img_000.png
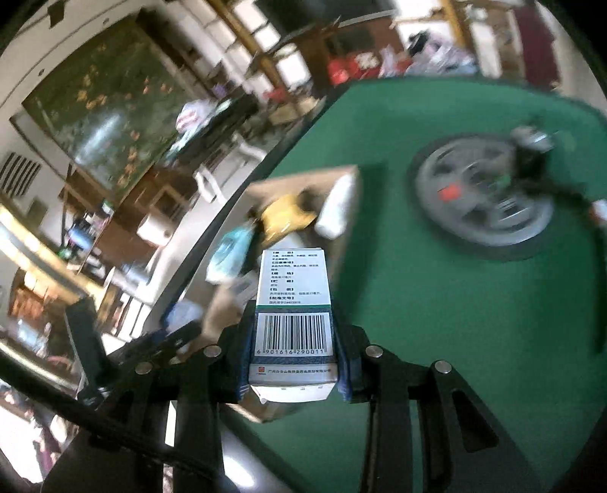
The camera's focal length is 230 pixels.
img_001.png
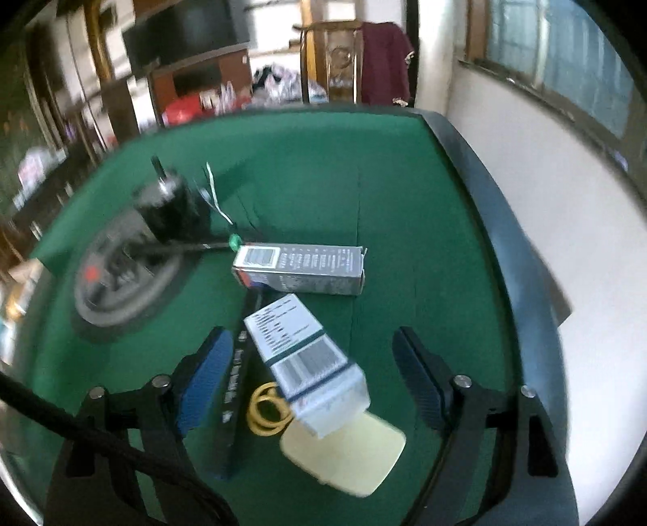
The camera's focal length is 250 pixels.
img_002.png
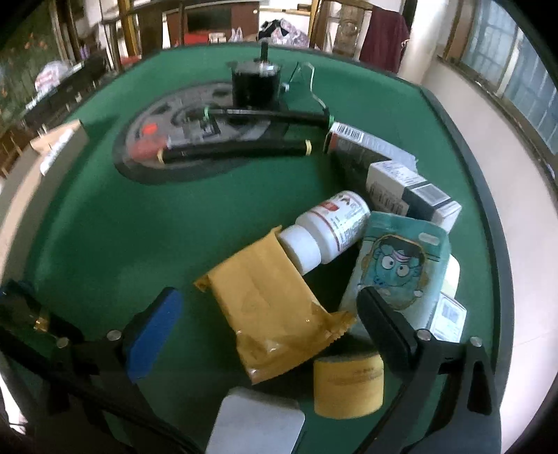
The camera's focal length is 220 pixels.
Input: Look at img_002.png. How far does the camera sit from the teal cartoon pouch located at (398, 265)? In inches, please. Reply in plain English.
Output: About 4.0 inches from the camera.
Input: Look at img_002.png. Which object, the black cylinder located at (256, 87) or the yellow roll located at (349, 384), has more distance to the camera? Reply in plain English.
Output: It would be the black cylinder.
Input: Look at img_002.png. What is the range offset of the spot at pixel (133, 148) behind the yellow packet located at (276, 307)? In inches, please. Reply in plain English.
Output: About 3.7 inches further away.
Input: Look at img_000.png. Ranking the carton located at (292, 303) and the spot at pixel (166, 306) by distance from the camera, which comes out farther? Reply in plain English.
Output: Looks like the spot at pixel (166, 306).
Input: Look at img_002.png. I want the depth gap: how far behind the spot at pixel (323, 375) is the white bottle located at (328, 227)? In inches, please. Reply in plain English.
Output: By about 1.2 inches.
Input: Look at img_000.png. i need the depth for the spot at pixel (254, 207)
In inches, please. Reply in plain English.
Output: It's 14.2 inches away.
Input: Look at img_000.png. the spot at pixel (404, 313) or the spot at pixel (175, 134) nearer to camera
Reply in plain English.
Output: It's the spot at pixel (404, 313).
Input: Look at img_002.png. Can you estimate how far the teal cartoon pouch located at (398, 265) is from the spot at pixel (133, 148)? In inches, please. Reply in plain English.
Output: ~10.6 inches
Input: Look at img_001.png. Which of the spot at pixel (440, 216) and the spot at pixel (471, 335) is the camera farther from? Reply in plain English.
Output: The spot at pixel (440, 216) is the farther one.
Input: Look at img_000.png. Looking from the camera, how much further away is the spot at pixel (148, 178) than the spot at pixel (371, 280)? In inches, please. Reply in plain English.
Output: About 75.8 inches.
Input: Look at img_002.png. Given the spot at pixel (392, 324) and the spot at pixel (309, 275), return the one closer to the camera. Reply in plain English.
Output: The closer one is the spot at pixel (392, 324).
